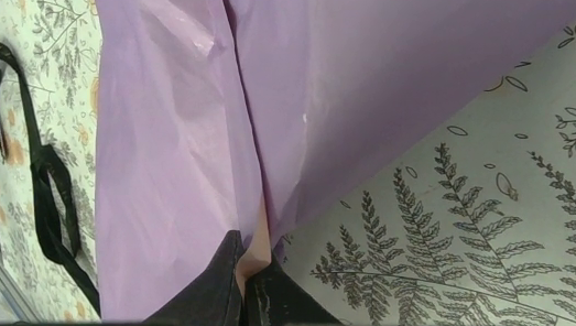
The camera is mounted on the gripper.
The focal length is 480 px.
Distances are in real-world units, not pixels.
Straight-line distance, the point at <73, 101> to the point at <199, 184>: 10.1 inches.
Between the paper near <395, 46> and the point at <199, 184>, the one closer to the camera is the paper near <395, 46>.
The point at <73, 101> is more remote from the camera than the point at <445, 89> by 9.0 inches.
